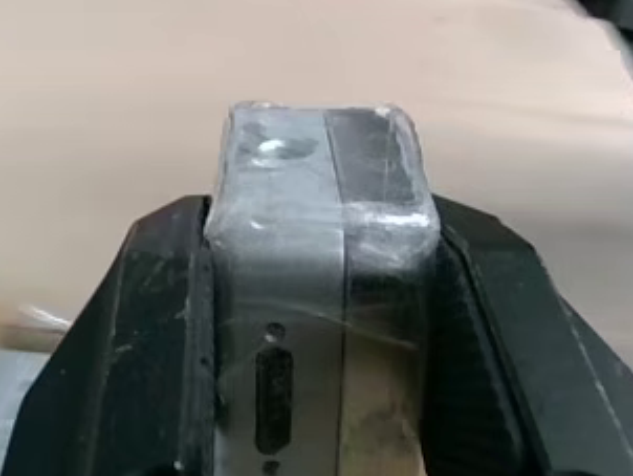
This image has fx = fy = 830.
Tell which is farther away: point (606,72) or point (101,357).
Answer: Out of point (606,72) and point (101,357), the one further from the camera is point (606,72).
How far is point (250,284) away from point (307,124)?
Answer: The Euclidean distance from point (250,284) to point (307,124) measures 29 mm.
Which of point (512,357) and point (307,124) is the camera farther from?
Answer: Of point (512,357) and point (307,124), the one farther from the camera is point (307,124).
